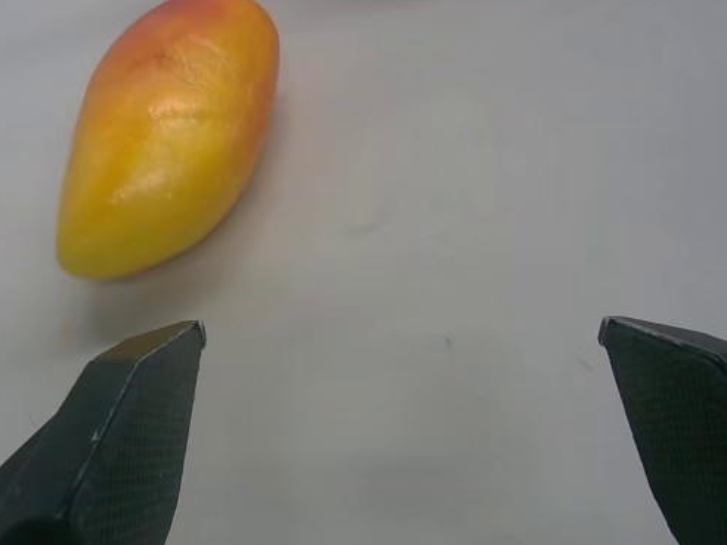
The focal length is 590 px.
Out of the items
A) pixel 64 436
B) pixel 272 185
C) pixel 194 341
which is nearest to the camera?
pixel 64 436

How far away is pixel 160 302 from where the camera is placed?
17.9 centimetres

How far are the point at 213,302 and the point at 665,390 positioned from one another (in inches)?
5.04

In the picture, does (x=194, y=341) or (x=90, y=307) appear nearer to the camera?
(x=194, y=341)

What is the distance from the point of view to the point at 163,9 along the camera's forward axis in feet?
0.604

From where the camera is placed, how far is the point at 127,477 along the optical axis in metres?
0.064

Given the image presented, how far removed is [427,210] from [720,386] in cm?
11.9

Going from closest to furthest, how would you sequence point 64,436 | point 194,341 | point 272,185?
1. point 64,436
2. point 194,341
3. point 272,185

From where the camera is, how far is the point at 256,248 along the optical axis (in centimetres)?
18.5

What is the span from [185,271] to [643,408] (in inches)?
5.50

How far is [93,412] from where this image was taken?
0.063 m

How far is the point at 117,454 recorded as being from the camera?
6.3 cm

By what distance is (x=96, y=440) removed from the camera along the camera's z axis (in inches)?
2.34

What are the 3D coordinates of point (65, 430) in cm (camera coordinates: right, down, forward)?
(-3.2, 1.7, 6.1)

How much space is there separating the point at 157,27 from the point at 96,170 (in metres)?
0.052

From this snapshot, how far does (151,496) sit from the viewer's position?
0.231ft

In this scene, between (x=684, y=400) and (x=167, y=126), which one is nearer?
(x=684, y=400)

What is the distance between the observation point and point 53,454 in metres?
0.058

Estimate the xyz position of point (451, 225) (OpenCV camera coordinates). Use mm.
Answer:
(26, -14, 178)

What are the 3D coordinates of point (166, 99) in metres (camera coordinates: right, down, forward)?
(-0.055, -0.048, 0.162)

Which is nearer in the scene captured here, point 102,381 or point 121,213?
point 102,381
